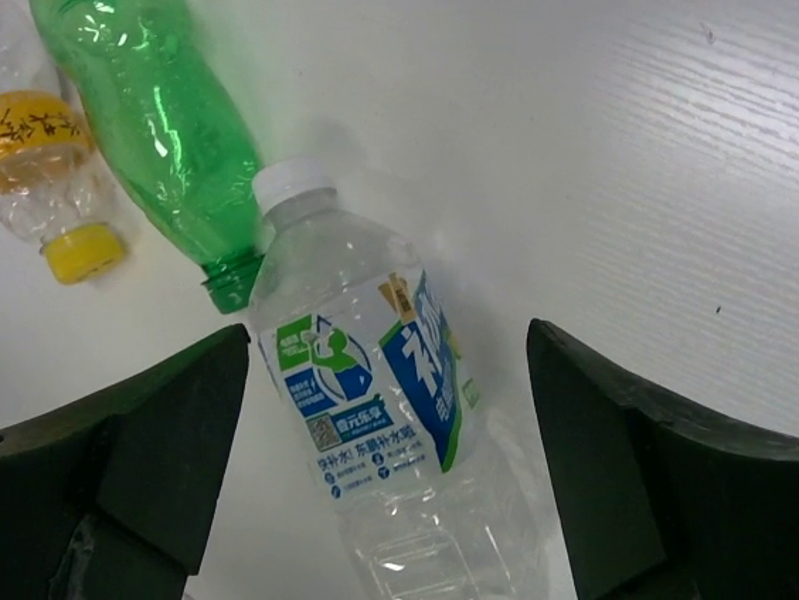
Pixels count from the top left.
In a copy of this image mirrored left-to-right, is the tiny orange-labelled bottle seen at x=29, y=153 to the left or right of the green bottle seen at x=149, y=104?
right
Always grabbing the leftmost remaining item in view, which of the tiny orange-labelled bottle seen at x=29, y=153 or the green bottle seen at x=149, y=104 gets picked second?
the green bottle
